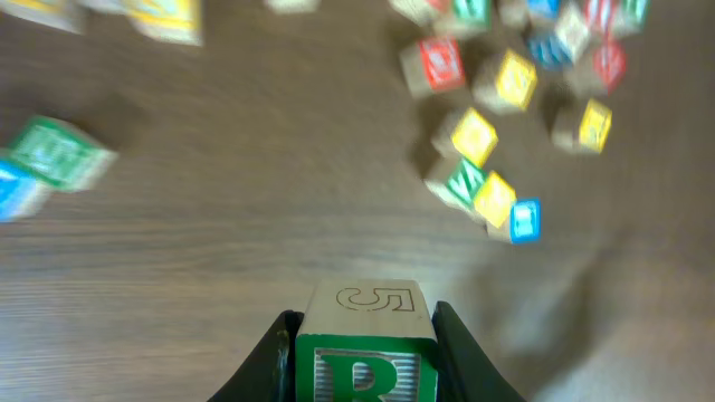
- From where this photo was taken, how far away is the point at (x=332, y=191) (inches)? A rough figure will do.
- Looks like 11 in.
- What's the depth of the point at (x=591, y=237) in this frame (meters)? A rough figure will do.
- That's 0.37 m.
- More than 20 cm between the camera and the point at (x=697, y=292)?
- yes
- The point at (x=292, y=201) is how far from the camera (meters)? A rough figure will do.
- That's 0.27 m.
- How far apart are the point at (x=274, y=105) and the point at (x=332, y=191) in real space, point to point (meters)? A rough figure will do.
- They're about 0.08 m apart.
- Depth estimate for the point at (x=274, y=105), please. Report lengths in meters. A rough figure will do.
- Roughly 0.26 m.
